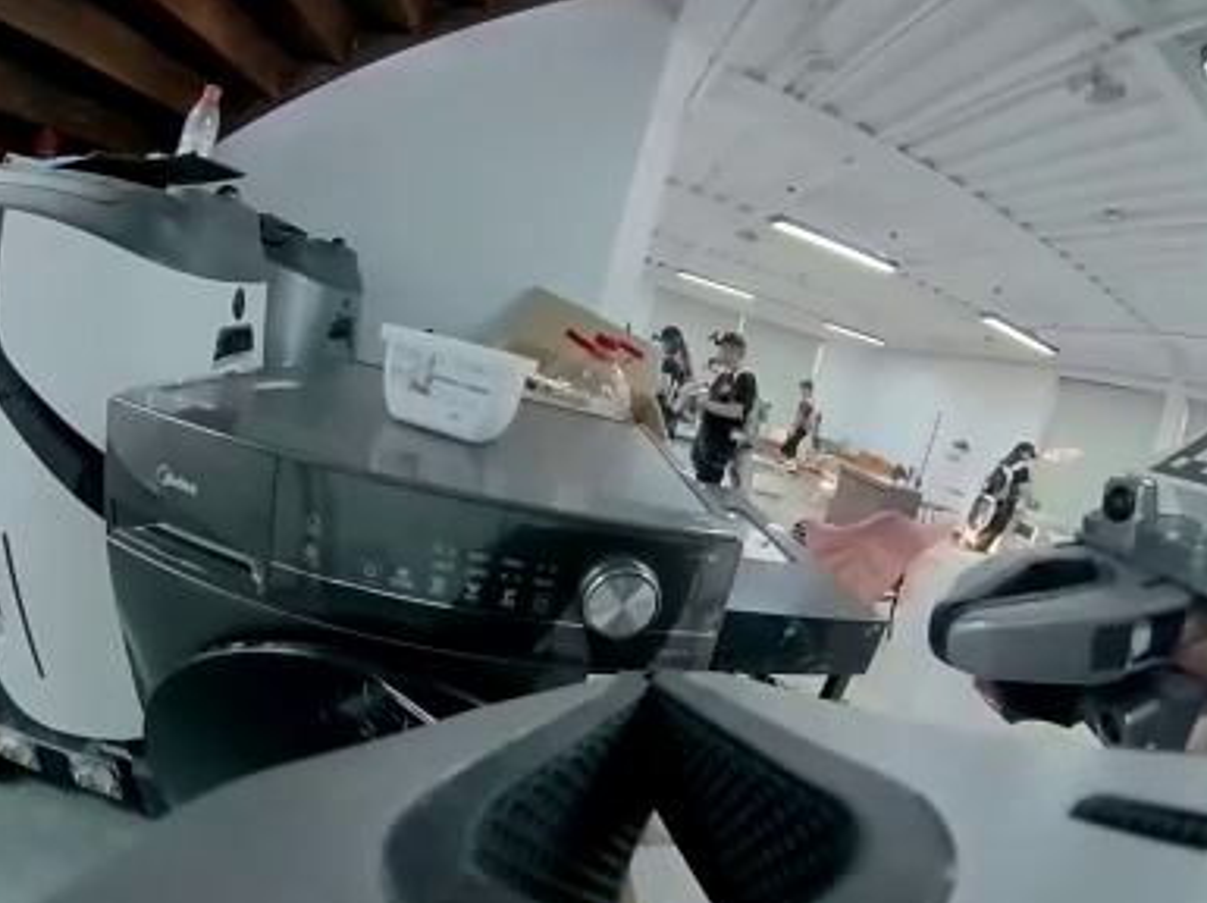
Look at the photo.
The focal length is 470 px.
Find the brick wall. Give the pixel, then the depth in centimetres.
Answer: This image doesn't seem to have a brick wall in it.
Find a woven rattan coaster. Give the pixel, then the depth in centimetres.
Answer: This photo doesn't show any woven rattan coaster.
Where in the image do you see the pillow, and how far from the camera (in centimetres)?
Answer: This image doesn't seem to have a pillow in it.
Locate a dial and estimate the distance from the camera (centimetres).
Answer: (616, 600), 36.0 centimeters
